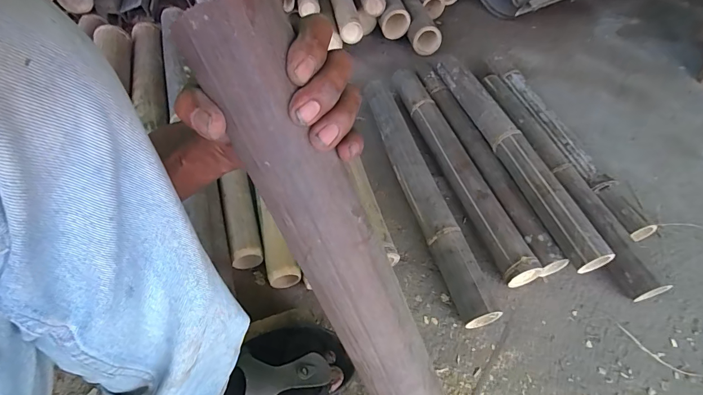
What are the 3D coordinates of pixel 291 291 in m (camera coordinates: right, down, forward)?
(-0.107, 0.169, 0.669)

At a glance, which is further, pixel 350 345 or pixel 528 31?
pixel 528 31

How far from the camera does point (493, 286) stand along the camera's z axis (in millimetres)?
692

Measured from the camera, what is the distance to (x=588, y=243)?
62.7cm

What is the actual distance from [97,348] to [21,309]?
0.244ft

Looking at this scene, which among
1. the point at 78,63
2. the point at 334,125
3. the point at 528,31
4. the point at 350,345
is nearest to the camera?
the point at 78,63

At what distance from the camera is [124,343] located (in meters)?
0.261

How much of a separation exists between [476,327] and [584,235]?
9.43 inches

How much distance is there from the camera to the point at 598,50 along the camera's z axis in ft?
4.380

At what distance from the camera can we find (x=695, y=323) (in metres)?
0.674

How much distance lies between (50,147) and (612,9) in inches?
80.62

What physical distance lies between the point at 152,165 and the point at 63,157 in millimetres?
52

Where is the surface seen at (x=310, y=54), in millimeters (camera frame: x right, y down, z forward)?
(-23, -78, 205)

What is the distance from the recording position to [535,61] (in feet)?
3.943

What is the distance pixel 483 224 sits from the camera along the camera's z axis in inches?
28.66

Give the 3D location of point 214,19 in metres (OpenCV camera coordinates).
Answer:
(-0.068, -0.088, 0.185)

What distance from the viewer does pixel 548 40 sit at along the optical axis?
1.392m

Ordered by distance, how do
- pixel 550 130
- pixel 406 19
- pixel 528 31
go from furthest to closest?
pixel 528 31
pixel 406 19
pixel 550 130

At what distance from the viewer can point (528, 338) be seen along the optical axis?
0.640m

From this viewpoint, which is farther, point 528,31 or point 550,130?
point 528,31

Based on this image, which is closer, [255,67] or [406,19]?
[255,67]

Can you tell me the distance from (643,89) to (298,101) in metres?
1.386

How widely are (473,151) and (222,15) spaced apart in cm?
74.1
